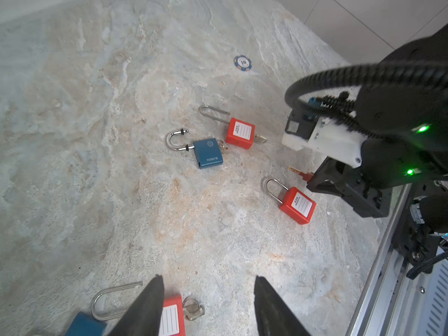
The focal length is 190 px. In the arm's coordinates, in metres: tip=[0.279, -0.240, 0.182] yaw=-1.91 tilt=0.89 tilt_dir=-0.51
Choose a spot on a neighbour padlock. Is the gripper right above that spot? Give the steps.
Neighbour padlock: at (240, 132)
Where the gripper would land: (181, 273)
Gap right in the image: about 0.089 m
Gap up in the image: about 0.204 m
Image right, in the arm's axes = (cos(yaw), sin(yaw)) = (cos(-1.91), sin(-1.91)) = (-0.333, -0.943)
Image up, in the arm's axes = (-sin(yaw), cos(yaw)) = (0.943, -0.333)
Move = gap right * image right + gap up * image up = 0.089 * (-0.333, -0.943) + 0.204 * (0.943, -0.333) = (0.163, -0.152) m
Target = tip + move = (0.279, -0.240) + (0.163, -0.152) = (0.442, -0.392) m
Distance to move = sqrt(0.163^2 + (-0.152)^2) = 0.223 m
Lined up (within 0.02 m)? 0.223 >= 0.02, so no
